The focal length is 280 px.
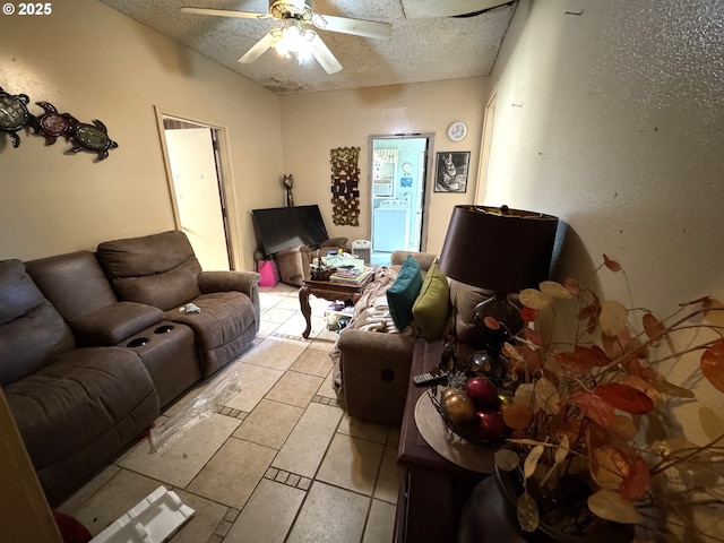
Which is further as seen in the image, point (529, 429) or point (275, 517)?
point (275, 517)

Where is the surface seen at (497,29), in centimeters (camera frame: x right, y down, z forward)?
(111, -199, 233)

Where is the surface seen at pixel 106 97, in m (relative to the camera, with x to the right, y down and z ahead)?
(-1.89, -1.29, 2.09)

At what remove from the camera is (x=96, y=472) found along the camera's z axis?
1376 mm

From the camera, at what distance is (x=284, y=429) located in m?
1.63

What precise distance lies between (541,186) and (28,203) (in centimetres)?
287

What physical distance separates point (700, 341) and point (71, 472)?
6.96 ft

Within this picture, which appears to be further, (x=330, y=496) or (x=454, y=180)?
(x=454, y=180)

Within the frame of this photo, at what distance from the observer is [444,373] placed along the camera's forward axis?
115cm

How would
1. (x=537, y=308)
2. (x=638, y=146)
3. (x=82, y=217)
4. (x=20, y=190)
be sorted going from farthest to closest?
(x=82, y=217) > (x=20, y=190) > (x=638, y=146) > (x=537, y=308)

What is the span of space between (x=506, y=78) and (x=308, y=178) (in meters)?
2.88

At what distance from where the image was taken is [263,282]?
3.85m

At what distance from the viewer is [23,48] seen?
166cm

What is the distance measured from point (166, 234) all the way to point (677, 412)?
3.02 metres

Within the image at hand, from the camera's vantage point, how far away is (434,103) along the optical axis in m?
3.60

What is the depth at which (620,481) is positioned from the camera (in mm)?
356

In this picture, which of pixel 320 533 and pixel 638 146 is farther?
pixel 320 533

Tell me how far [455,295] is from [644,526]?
43.1 inches

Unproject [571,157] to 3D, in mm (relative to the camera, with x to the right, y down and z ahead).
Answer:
(703, -381, 948)

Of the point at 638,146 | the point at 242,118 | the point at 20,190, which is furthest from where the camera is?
the point at 242,118

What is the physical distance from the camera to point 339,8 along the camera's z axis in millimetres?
2086

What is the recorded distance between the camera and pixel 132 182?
2314 mm

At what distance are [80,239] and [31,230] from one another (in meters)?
0.26
